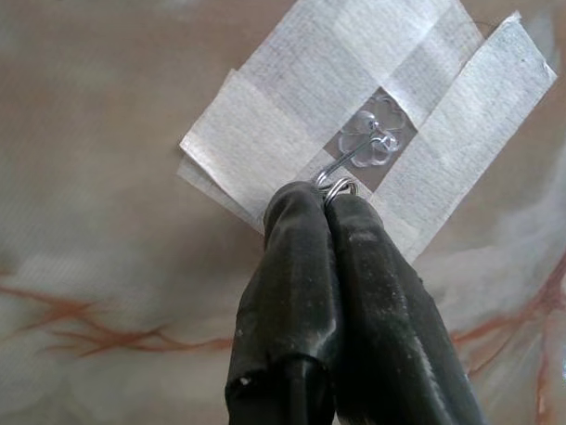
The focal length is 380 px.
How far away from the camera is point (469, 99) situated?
13.0 centimetres

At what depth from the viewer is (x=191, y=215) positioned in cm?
11.6

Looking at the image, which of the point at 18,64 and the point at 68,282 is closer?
the point at 18,64

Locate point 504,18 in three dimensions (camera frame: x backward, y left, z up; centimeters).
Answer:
(-12.4, -7.4, 6.5)

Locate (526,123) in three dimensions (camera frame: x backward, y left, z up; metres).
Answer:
(-0.141, -0.092, 0.033)

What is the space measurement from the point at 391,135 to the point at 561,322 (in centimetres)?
15.3

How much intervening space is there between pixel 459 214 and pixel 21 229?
148 millimetres

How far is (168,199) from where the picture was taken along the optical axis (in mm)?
112

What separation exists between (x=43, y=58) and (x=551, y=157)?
0.584 ft

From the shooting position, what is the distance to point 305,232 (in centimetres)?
6.9

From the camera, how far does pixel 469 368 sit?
0.620ft

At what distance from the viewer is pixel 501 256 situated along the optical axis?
165 millimetres

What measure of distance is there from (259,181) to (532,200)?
118 mm

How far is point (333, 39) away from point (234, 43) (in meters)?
0.03

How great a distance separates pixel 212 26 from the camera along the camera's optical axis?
0.10 meters

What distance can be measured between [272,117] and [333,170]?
2.7cm

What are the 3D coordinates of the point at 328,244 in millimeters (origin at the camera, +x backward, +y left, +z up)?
(-69, -8, -6)

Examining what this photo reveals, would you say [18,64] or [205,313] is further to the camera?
[205,313]

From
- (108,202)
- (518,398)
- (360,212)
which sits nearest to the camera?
(360,212)

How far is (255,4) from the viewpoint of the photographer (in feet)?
0.34

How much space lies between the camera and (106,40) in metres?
0.10

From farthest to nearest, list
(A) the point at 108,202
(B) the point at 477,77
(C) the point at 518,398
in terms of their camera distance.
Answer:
(C) the point at 518,398, (B) the point at 477,77, (A) the point at 108,202

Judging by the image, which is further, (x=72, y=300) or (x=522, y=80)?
(x=522, y=80)
